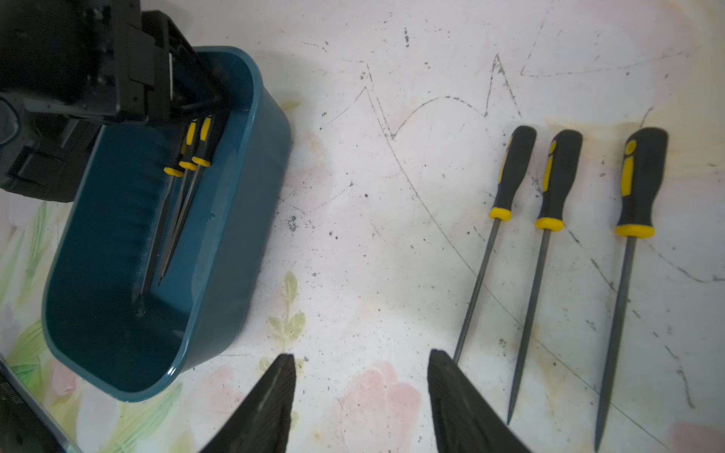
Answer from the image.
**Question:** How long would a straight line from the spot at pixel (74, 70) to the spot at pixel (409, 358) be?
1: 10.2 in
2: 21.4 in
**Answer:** 1

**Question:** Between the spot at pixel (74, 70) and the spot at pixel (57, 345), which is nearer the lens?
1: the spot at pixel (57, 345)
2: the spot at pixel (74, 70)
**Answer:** 2

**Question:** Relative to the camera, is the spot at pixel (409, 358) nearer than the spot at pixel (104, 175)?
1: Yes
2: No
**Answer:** 1

